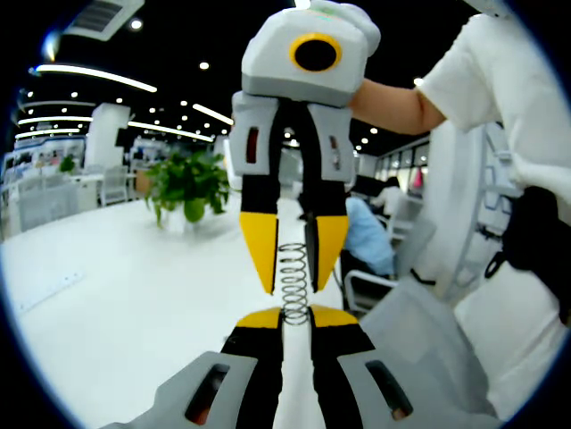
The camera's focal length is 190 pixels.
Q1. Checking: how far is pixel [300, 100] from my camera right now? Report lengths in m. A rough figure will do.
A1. 0.12

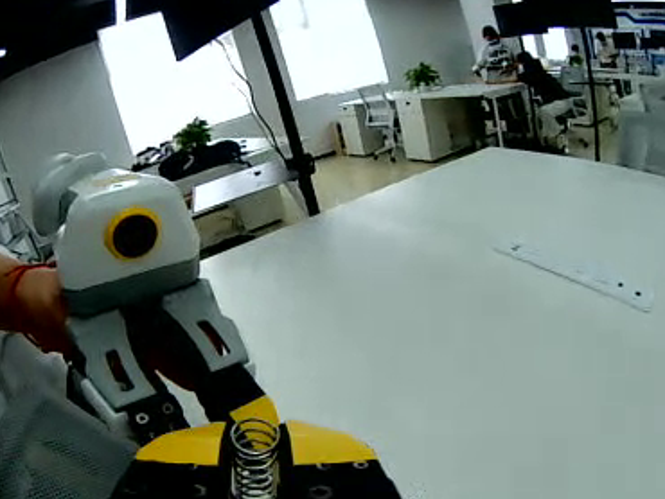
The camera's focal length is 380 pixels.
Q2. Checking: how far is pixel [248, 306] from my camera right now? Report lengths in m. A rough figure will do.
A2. 0.60

